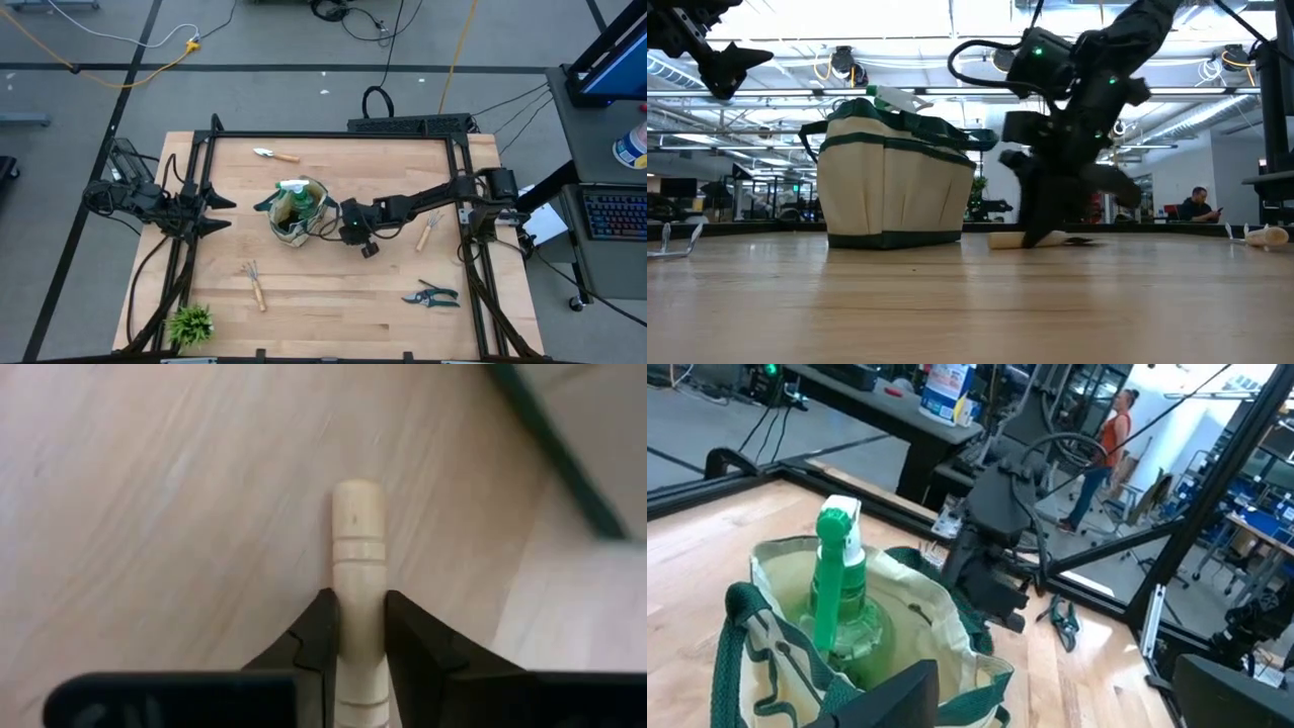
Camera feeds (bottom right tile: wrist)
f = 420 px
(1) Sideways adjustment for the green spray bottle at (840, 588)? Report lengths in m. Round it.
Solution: Should be 0.11 metres to the left.
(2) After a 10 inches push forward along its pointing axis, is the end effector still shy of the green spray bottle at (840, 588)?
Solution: no
